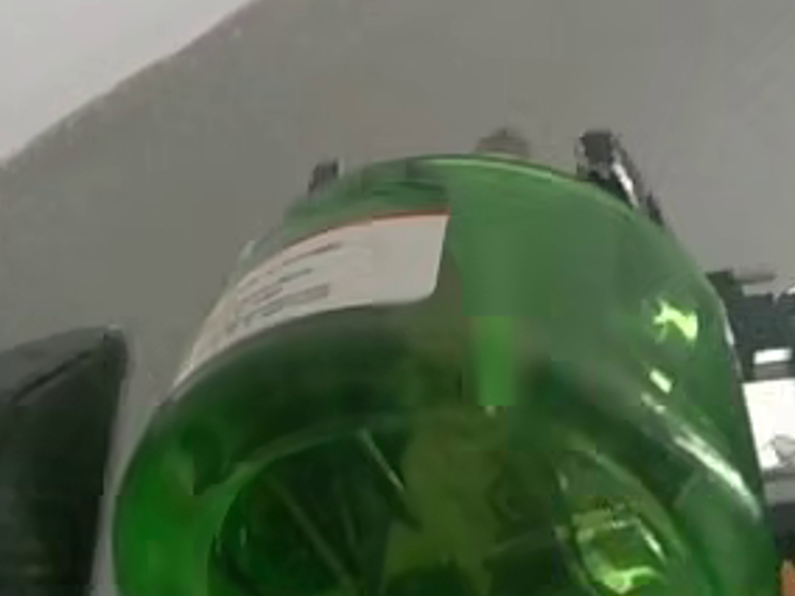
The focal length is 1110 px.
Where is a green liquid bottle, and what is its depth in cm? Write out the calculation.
Pixel: (440, 493)
Opposite edges: (116, 561), (752, 440)
Span in the image = √((752 - 116)² + (561 - 440)²) = 647 px
Real span ≈ 4.9 cm
Distance from the camera = focal length · real span / span in the image = 1110 · 4.9 / 647 = 8.4 cm
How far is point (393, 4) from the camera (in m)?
0.66
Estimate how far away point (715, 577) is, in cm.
7.9
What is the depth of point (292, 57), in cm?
65.7
